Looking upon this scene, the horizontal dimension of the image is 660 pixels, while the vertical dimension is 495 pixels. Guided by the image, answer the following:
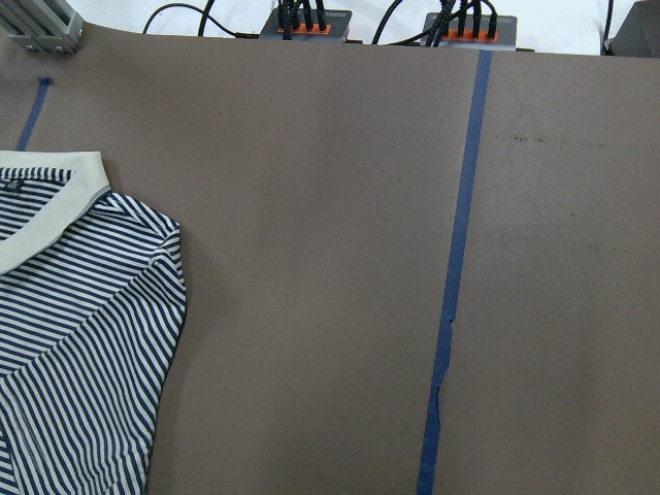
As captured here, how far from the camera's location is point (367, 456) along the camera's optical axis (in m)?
0.320

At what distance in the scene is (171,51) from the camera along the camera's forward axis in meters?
0.444

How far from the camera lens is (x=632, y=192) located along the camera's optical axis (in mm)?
341

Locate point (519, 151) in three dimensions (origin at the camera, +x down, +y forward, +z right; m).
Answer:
(-0.072, 0.363, 0.143)

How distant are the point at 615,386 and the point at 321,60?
33.5 centimetres

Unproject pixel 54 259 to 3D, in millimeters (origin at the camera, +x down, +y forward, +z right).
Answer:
(11, 399, -232)

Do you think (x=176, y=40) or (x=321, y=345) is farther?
(x=176, y=40)

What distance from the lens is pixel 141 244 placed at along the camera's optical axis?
1.280ft

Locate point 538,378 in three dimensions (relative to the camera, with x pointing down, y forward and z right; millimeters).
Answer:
(88, 316, 138)

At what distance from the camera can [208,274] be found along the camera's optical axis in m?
0.378

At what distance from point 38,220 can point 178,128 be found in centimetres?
14.2

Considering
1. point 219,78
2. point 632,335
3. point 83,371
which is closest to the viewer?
point 632,335

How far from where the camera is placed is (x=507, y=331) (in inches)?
12.91

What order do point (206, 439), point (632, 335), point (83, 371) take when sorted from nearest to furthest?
1. point (632, 335)
2. point (206, 439)
3. point (83, 371)

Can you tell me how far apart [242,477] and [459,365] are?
6.63 inches

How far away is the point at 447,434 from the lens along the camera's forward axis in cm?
31.6

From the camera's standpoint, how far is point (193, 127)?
418mm

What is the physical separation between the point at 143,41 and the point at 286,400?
355mm

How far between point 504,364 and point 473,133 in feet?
0.576

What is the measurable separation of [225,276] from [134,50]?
0.807ft

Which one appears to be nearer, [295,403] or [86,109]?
[295,403]

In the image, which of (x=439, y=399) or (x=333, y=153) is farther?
(x=333, y=153)

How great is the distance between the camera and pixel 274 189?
15.27 inches
